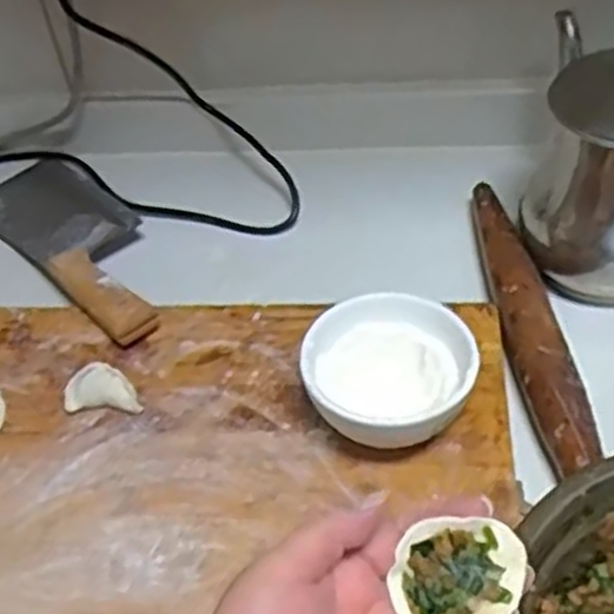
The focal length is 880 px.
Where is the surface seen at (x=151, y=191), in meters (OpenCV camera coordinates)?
(-0.144, -0.107, 0.816)

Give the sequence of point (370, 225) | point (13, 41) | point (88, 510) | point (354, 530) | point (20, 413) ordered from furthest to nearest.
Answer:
1. point (13, 41)
2. point (370, 225)
3. point (20, 413)
4. point (88, 510)
5. point (354, 530)

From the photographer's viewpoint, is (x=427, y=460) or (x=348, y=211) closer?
(x=427, y=460)

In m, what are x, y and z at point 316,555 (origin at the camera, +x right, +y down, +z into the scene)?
(0.004, 0.093, 0.328)

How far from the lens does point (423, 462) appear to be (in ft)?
1.65

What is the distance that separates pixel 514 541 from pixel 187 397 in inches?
9.95

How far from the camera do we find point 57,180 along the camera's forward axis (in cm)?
74.1

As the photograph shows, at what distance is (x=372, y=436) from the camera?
0.48 m

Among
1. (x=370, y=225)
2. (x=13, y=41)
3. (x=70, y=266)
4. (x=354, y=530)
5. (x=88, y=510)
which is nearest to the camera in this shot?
(x=354, y=530)

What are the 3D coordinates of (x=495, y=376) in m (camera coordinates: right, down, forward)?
(0.115, 0.043, 0.540)

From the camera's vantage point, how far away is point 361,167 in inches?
27.88

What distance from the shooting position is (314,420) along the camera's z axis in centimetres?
52.8

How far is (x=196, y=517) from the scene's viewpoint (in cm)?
49.0

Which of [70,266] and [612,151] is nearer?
[612,151]

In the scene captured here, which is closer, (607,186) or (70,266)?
(607,186)

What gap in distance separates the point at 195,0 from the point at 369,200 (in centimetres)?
21.3

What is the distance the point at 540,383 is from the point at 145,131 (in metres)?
0.42

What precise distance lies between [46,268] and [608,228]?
1.297ft

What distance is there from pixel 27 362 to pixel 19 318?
42mm

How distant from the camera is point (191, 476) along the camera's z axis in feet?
1.67

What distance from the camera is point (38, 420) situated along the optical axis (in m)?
0.55

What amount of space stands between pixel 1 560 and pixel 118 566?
69 millimetres

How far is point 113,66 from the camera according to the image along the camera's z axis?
71.6 cm
